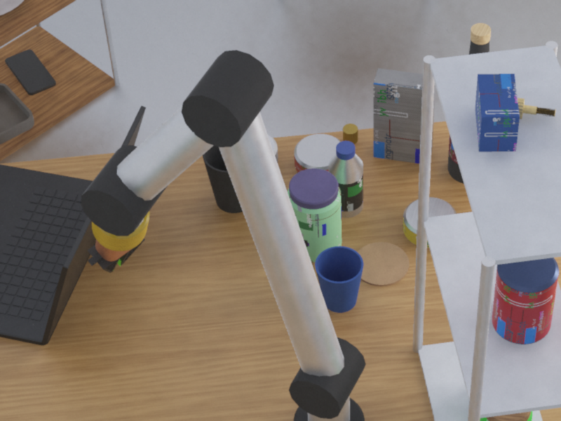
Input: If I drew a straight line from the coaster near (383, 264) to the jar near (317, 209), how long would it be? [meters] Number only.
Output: 0.16
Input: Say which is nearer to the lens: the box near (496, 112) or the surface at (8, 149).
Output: box near (496, 112)
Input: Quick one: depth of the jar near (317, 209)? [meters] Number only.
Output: 2.23
